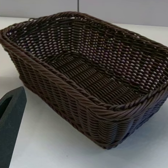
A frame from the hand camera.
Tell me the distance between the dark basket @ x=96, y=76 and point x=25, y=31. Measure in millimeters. 179
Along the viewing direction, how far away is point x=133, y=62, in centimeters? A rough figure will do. 49
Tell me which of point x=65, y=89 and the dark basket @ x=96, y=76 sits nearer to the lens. point x=65, y=89
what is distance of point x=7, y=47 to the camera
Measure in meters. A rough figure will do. 0.40
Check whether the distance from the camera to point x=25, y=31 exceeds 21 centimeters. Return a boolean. True
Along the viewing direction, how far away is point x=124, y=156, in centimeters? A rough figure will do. 35
